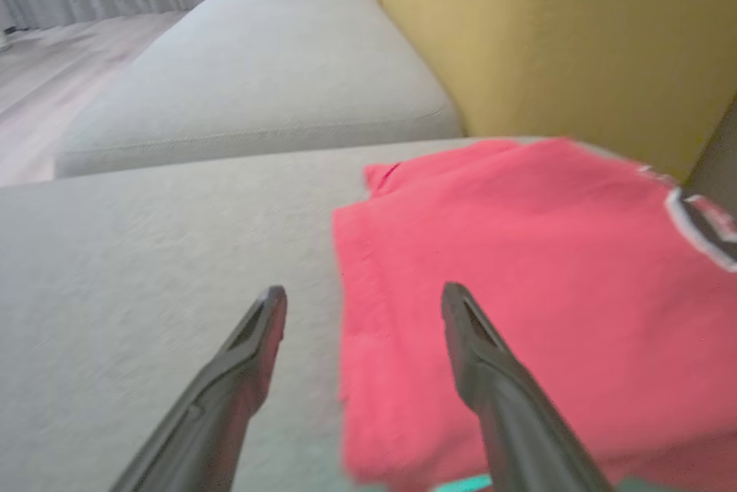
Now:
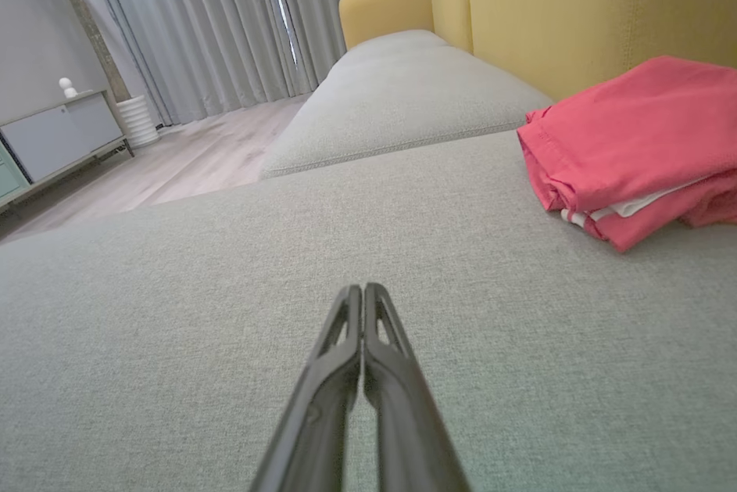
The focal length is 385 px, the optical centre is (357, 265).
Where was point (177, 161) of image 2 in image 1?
[24, 82]
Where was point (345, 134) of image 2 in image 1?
[175, 109]
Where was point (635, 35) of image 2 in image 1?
[541, 33]
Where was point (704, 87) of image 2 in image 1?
[613, 213]
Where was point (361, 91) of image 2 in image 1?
[223, 37]
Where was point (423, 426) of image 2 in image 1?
on the gripper
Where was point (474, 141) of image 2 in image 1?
[311, 174]
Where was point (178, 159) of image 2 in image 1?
[26, 78]
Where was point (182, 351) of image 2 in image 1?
out of view
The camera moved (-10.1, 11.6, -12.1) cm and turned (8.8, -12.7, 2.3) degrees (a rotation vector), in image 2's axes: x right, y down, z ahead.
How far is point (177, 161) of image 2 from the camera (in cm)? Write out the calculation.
In image 1: (24, 82)
Lens distortion: too large to triangulate
Depth by eye ~ 240.0 cm
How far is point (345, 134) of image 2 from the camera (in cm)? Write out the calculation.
In image 1: (175, 109)
Lens distortion: small
Without the rotation = (175, 109) rotated by (-8.8, 12.7, -2.3) degrees = (272, 188)
Disparity in x = 272 - 345 = -73 px
Pixels from centre = 272 - 357 = -85 px
Depth = (focal length * move right - pixels from centre * move ahead) / disparity = (385 * (-10.1) - (-85) * (-12.1)) / (-73) = (-3888.5 - 1028.5) / (-73) = -4917 / (-73) = 67.4 cm
